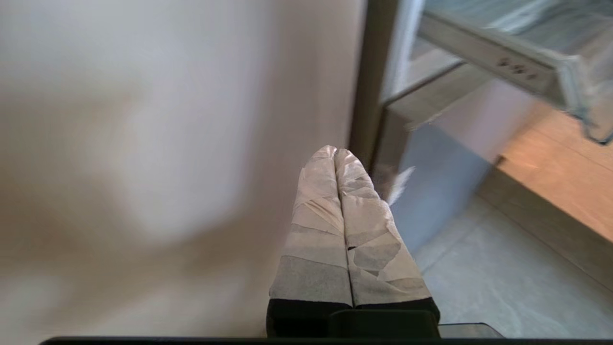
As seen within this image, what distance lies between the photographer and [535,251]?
3.679 ft

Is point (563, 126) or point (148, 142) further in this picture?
point (563, 126)

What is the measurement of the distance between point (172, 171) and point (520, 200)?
1.390m

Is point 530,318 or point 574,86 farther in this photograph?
point 530,318

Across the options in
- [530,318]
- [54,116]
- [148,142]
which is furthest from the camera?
[530,318]

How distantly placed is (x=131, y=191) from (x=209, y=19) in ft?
0.487

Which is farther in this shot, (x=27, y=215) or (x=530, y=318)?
(x=530, y=318)

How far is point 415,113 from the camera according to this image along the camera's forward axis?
0.407 metres

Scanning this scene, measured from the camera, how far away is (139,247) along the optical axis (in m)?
0.300

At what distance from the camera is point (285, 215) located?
45.5 cm

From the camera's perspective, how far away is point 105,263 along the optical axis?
284 mm

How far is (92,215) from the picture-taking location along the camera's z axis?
9.65 inches

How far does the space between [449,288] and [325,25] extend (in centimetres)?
103.3

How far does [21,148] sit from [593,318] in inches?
56.16

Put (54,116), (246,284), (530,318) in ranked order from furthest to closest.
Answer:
(530,318), (246,284), (54,116)

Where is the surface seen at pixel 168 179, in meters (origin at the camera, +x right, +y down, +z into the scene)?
(-0.121, 0.004, 0.273)

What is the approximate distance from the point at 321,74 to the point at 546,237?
1254mm

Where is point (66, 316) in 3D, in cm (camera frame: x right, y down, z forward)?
(-22.5, 13.3, 29.1)

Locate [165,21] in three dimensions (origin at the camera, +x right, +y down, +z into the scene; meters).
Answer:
(-0.089, -0.097, 0.195)

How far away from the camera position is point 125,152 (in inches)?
9.11

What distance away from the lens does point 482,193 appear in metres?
1.270

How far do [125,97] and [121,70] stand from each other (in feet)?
0.062

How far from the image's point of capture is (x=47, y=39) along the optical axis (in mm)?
166
